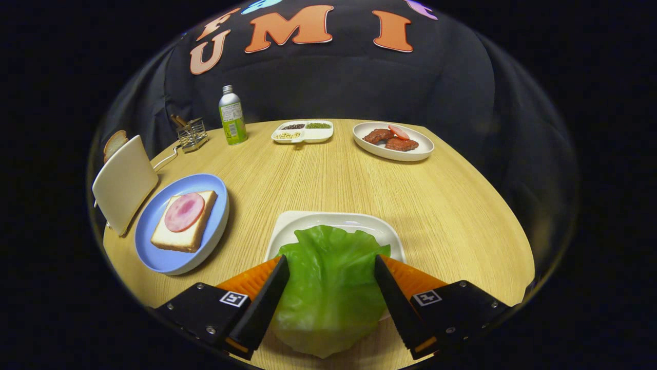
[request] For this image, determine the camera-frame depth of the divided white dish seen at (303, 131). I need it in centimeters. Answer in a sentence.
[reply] The estimated depth of the divided white dish seen at (303, 131) from the camera is 41.8 cm.
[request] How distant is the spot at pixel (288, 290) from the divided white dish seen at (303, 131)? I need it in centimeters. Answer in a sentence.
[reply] distance from the divided white dish seen at (303, 131) to the spot at pixel (288, 290) is roughly 41.4 cm
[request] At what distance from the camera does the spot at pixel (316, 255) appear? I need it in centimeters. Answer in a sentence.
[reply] The depth of the spot at pixel (316, 255) is 14.3 cm.
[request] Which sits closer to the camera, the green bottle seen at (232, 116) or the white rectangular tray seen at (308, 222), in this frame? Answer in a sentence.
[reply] Of the green bottle seen at (232, 116) and the white rectangular tray seen at (308, 222), the lower depth value goes to the white rectangular tray.
